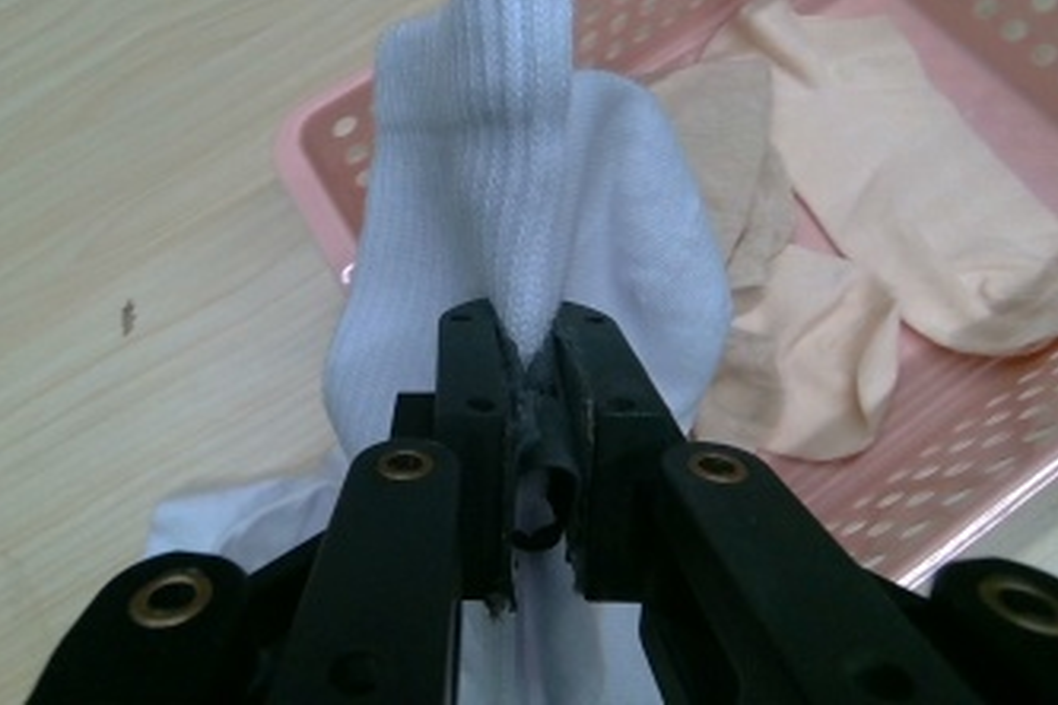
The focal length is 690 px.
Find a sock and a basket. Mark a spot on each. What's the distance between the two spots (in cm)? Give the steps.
Sock: at (919, 204), depth ≈ 27.6 cm
Basket: at (1021, 42), depth ≈ 28.0 cm
Gap across the image ≈ 8.0 cm
Depth gap = 28.0 - 27.6 = 0.4 cm
Total distance = √(gap across the image² + depth gap²) = √(8.0² + 0.4²) = 8.0 cm
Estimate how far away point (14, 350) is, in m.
0.295
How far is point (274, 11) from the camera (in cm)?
34.3
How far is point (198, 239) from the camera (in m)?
0.306
